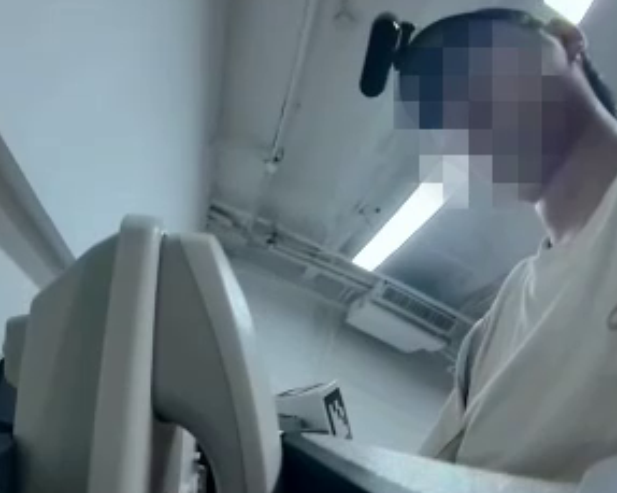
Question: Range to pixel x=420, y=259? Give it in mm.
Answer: 3123 millimetres

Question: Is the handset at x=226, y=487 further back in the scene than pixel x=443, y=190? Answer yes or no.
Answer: No

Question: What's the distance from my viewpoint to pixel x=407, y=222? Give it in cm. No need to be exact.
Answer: 234 centimetres

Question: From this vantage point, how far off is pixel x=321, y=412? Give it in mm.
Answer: 261 millimetres

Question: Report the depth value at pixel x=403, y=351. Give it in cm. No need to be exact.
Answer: 386 centimetres

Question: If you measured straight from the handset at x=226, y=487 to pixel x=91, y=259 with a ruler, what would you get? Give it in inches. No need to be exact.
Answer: 3 inches

